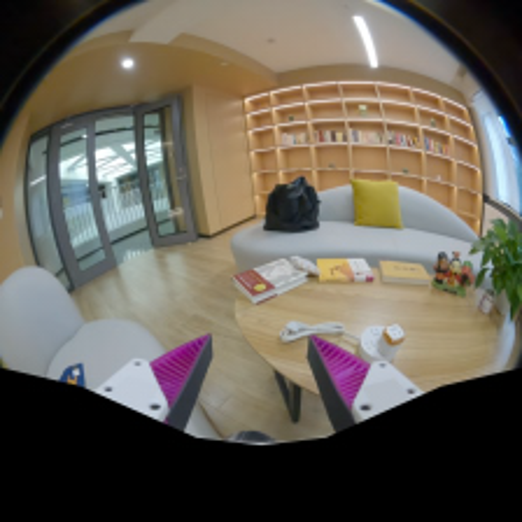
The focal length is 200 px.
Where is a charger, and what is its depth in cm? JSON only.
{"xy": [388, 336], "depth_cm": 31.4}
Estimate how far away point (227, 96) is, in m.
2.249
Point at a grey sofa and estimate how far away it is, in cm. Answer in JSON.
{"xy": [350, 236], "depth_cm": 117.6}
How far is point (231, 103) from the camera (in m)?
2.376
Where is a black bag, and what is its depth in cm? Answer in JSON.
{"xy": [292, 206], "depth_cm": 123.6}
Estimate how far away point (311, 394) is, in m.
0.699
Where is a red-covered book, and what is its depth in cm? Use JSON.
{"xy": [252, 285], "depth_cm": 62.7}
